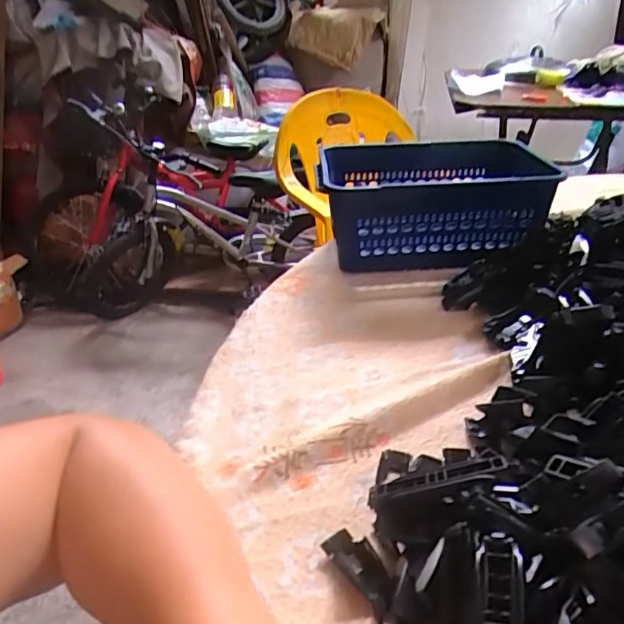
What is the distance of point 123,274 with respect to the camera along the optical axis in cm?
186.4

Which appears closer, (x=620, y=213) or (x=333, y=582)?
(x=333, y=582)

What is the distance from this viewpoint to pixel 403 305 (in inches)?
21.14

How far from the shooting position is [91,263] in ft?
6.261

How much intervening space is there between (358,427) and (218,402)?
0.110 meters

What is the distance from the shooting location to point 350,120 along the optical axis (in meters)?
1.913

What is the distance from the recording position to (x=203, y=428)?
15.29 inches

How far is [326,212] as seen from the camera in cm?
145.7

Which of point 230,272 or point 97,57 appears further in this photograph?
point 230,272

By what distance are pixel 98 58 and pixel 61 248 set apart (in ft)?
2.312

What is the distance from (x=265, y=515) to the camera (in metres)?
0.325

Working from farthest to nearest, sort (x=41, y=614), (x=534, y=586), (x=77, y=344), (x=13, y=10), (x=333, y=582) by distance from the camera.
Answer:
(x=77, y=344)
(x=13, y=10)
(x=41, y=614)
(x=333, y=582)
(x=534, y=586)

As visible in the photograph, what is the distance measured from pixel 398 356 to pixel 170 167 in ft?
4.201

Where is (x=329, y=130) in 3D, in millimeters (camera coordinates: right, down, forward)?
(63, -667, 1984)

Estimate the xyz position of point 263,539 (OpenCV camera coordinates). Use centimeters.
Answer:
(-2.8, 13.1, 31.0)

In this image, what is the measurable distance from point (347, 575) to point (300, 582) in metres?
0.025

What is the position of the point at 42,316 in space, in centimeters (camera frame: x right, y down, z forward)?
(-93.6, 1.6, 187.4)

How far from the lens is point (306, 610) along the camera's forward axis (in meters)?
0.275

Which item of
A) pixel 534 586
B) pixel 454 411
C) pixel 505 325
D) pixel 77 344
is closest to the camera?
pixel 534 586

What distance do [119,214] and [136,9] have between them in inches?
31.23

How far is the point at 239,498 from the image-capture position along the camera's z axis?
336 millimetres

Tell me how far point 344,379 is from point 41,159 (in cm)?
166.1

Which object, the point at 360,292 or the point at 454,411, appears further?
the point at 360,292
